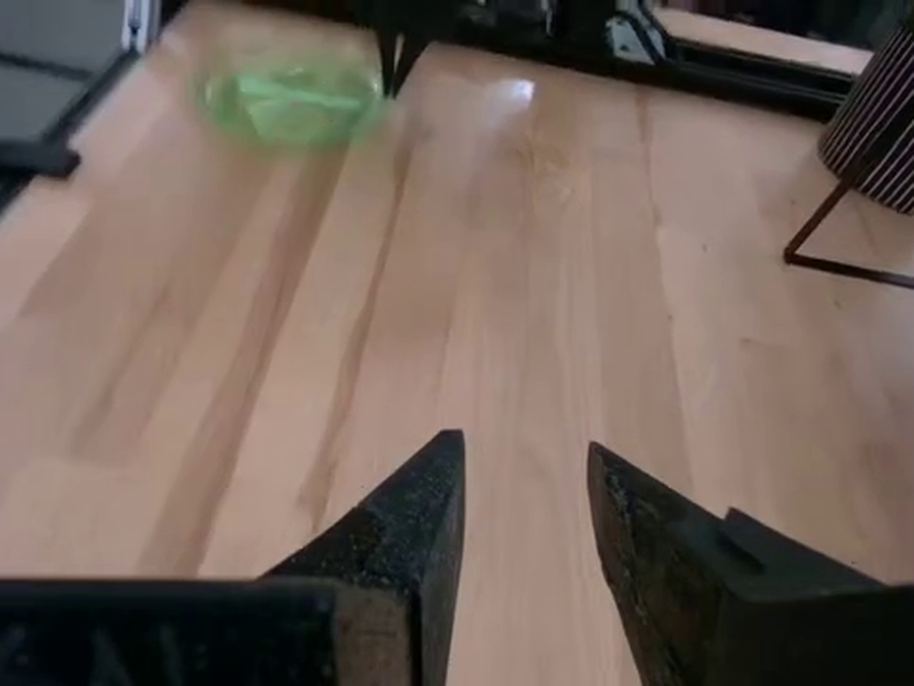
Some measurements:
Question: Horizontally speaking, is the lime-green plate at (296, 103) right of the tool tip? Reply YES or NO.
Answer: NO

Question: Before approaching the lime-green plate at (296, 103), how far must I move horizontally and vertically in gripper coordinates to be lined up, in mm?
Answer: left by 140 mm, then up by 63 mm

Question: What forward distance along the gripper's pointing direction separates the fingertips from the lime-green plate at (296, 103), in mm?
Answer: 421 mm

